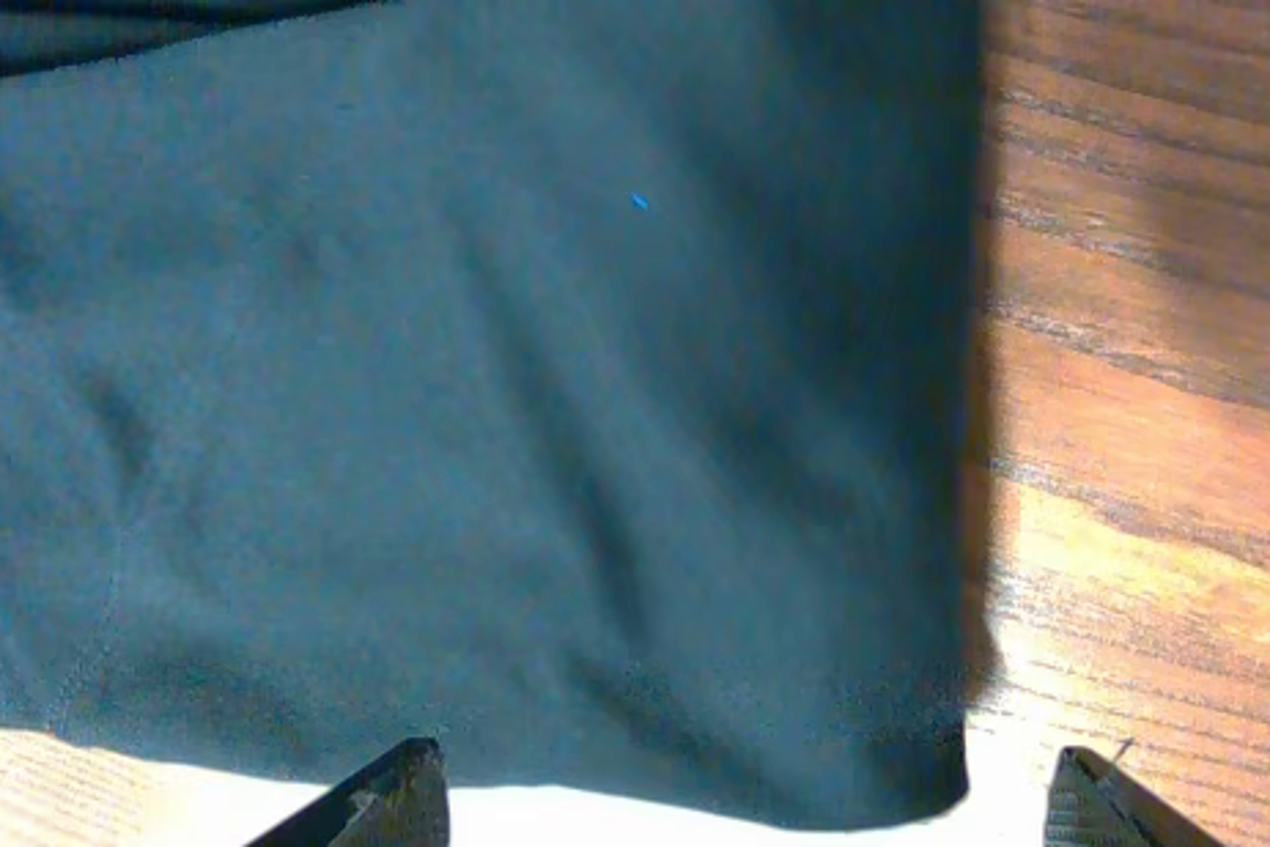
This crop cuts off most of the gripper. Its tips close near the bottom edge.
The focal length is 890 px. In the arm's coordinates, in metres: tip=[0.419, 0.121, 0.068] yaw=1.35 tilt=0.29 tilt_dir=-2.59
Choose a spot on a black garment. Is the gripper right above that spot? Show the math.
Black garment: at (423, 313)
Going straight down, the gripper lands at: (827, 601)
Gap right in the picture: about -0.079 m
Gap up in the picture: about 0.049 m
Picture right, in the arm's axes = (cos(yaw), sin(yaw)) = (cos(1.35), sin(1.35)) = (0.219, 0.976)
Picture up, in the arm's axes = (-sin(yaw), cos(yaw)) = (-0.976, 0.219)
Move = gap right * picture right + gap up * picture up = -0.079 * (0.219, 0.976) + 0.049 * (-0.976, 0.219) = (-0.065, -0.066) m
Target = tip + move = (0.419, 0.121) + (-0.065, -0.066) = (0.354, 0.055) m
Length of the move = sqrt((-0.065)^2 + (-0.066)^2) = 0.093 m
Lined up (within 0.02 m)? 0.093 >= 0.02, so no
